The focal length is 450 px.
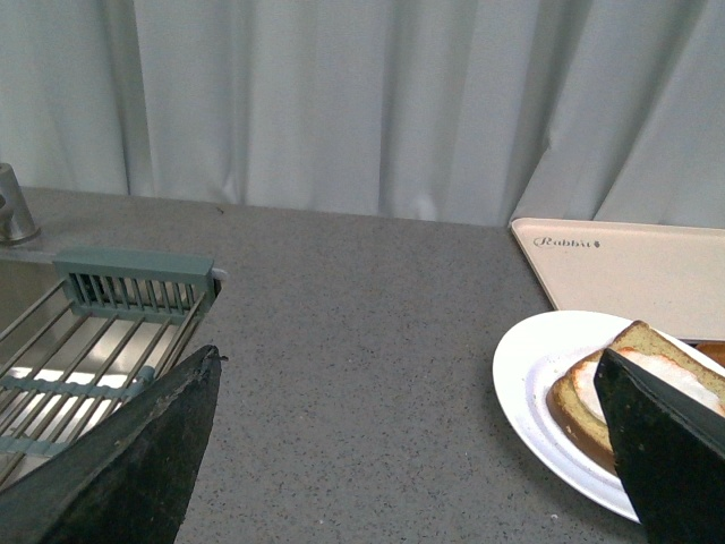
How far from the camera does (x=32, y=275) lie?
0.580m

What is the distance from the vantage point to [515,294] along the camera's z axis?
55.0 cm

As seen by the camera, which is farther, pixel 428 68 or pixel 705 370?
pixel 428 68

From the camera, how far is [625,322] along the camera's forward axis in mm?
465

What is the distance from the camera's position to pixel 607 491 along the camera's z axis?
31.6 cm

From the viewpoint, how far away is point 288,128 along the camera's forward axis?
0.635m

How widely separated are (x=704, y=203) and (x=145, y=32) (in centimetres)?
82.0

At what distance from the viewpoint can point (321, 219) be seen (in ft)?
2.295

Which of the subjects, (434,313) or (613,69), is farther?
(613,69)

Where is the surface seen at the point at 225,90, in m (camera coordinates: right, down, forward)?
(-0.189, -0.261, 0.623)

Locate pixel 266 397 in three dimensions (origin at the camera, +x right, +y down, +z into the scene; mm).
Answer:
(-84, 104, 396)

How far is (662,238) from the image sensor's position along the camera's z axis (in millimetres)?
694

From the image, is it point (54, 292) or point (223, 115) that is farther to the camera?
point (223, 115)

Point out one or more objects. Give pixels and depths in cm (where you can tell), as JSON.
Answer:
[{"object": "faucet", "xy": [13, 203]}, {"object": "plate", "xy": [532, 374], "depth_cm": 41.3}, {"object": "metal rack", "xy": [103, 329], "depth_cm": 51.6}]

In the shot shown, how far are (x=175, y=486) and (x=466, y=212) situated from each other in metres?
0.652

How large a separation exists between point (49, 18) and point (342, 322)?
0.544 meters

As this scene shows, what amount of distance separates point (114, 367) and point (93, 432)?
45.1cm

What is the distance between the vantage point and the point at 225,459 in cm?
34.2
